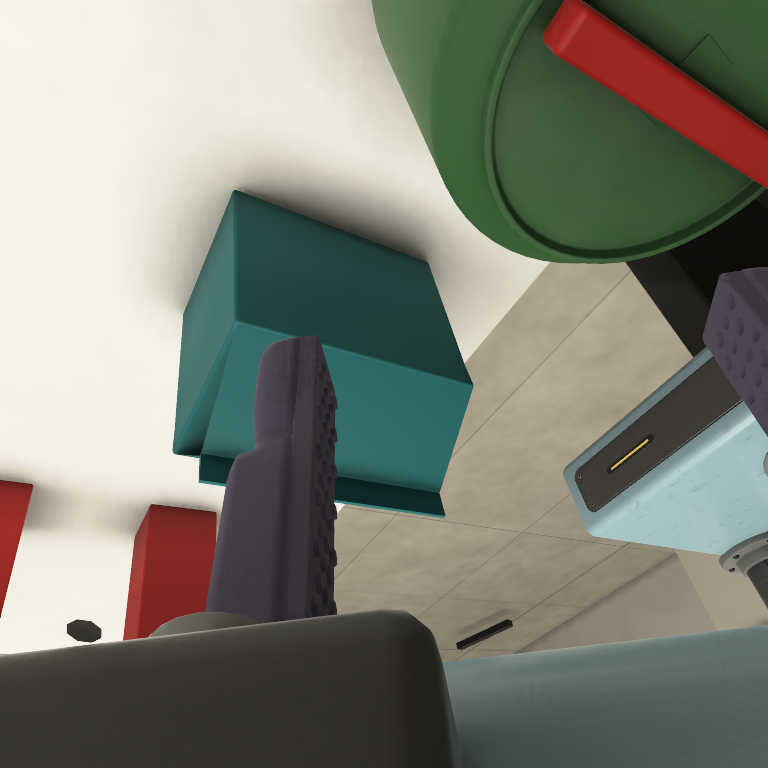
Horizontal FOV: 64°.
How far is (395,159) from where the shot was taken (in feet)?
1.106

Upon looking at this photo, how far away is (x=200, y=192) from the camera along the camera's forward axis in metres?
0.332

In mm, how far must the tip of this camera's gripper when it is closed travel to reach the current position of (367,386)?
175

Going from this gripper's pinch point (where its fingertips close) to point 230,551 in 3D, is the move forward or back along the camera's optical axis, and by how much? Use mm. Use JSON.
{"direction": "back", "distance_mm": 37}

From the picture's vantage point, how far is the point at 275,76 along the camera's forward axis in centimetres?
29.5

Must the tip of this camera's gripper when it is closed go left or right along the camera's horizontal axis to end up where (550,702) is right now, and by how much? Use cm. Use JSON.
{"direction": "right", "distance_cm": 2.4}

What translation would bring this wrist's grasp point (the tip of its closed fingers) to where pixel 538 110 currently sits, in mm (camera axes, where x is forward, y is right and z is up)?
(57, 55, 75)

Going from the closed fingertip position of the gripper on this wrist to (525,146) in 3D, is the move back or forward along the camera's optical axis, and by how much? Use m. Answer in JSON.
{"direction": "forward", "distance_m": 0.064}

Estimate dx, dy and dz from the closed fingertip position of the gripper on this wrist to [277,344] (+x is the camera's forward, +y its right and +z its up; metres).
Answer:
(-0.006, -0.009, 0.003)

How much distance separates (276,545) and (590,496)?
548 mm

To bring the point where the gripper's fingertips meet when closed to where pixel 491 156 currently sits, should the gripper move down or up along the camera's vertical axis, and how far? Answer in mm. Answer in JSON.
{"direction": "up", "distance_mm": 63}

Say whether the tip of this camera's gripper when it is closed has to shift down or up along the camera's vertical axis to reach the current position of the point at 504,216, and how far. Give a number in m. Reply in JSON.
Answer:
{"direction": "up", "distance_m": 0.050}

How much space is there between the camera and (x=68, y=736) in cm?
3.4

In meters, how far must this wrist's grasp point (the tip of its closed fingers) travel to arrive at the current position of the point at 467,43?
0.106

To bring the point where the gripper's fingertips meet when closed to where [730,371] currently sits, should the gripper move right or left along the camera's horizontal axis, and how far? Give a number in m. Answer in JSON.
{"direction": "right", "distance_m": 0.073}

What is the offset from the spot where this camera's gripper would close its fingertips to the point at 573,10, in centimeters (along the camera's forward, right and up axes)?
(2.8, 5.6, 8.6)

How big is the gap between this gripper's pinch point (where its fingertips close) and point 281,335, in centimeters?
15.6

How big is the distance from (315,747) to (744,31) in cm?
20.7

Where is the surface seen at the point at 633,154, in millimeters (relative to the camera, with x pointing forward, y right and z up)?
(191, 78, 72)

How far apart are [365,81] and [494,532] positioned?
227.3 cm
